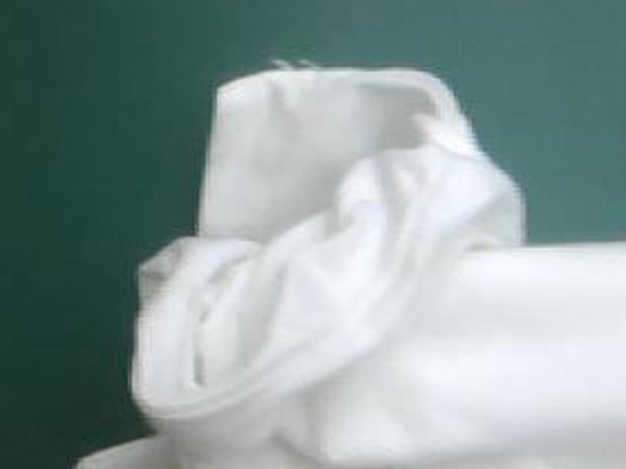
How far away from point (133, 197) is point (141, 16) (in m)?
0.040

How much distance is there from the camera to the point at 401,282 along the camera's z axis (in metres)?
0.208

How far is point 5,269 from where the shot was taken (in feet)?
0.780

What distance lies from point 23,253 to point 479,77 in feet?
0.344

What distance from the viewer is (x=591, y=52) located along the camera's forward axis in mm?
237

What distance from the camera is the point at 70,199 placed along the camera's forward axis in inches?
9.42

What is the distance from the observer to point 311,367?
8.02 inches

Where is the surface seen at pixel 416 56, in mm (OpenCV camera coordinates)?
(22, -38, 239)

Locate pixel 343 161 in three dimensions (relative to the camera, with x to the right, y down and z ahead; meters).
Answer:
(0.006, -0.015, 0.233)

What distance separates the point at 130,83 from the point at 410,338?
8.4cm

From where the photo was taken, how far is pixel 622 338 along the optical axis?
217mm

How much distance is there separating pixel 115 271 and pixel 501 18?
0.099 metres

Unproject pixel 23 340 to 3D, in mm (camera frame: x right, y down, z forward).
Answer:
(-62, 23, 235)

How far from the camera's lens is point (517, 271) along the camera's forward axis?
0.218 meters

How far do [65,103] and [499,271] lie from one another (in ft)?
0.330

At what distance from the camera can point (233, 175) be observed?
9.22 inches

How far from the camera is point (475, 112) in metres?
0.237

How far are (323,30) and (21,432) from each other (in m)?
0.108
